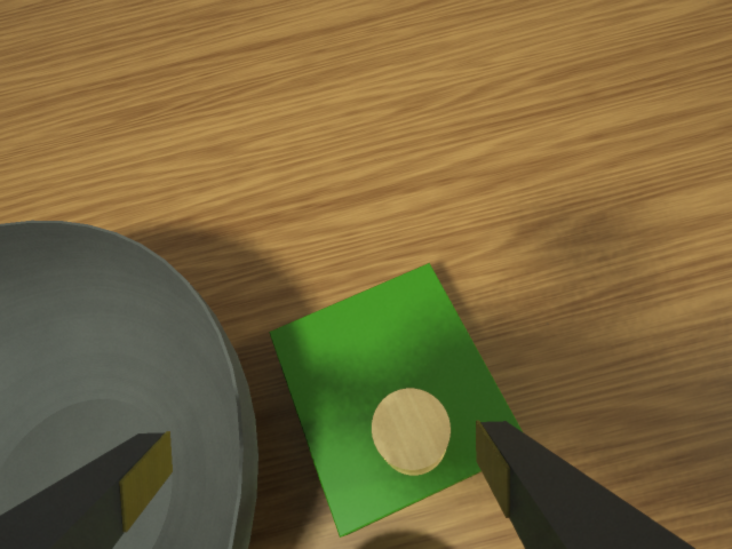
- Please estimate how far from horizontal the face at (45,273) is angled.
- 62 deg
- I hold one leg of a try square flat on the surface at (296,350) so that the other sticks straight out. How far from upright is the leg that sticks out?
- 0 deg
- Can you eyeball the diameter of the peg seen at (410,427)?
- 28 millimetres
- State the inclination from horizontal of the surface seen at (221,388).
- 45 deg
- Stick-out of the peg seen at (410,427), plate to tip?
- 30 millimetres
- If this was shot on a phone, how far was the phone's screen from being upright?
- 63 deg
